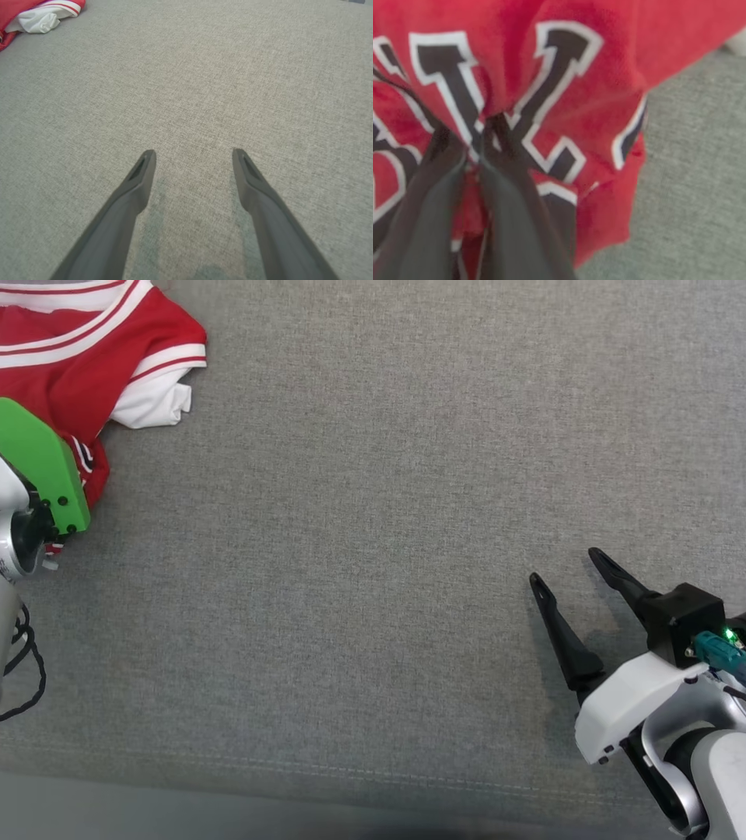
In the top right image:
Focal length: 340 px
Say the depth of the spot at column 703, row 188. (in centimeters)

11.0 cm.

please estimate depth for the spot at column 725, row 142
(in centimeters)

10.9 cm.

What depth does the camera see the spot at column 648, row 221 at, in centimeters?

11.0 cm.

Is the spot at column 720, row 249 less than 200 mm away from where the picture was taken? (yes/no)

Yes.

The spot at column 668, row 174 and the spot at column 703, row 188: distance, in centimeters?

1.0 cm.

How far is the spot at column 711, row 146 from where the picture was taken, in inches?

4.3 in.

